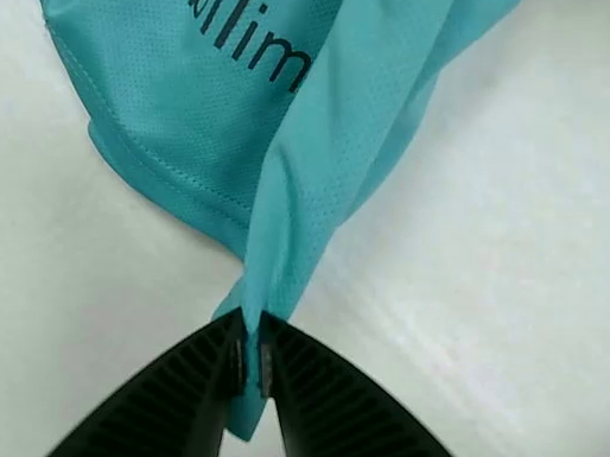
I'd like the distance from the camera to the teal shirt located at [265, 107]. Give it in meters. Round it.
0.19 m
Please tell me whether the surface at [312, 189] or the surface at [154, 78] is farther from the camera.
the surface at [154, 78]
Determine whether the surface at [387, 268] is located at a distance greater than 0.4 m from the camera. Reply YES or NO.
NO
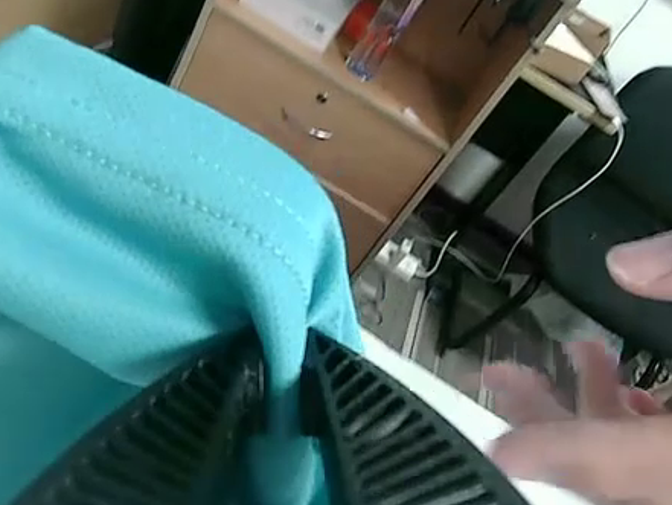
I'd like the distance from the camera to the surface at [474, 237]. Give it in meters. Round it.
2.17 m
Please tell me whether the surface at [599, 264] or the surface at [436, 402] is farther from the camera.
the surface at [599, 264]
Determine whether the surface at [259, 354] is located at a distance greater than 0.06 m from the camera. Reply YES or NO.
YES
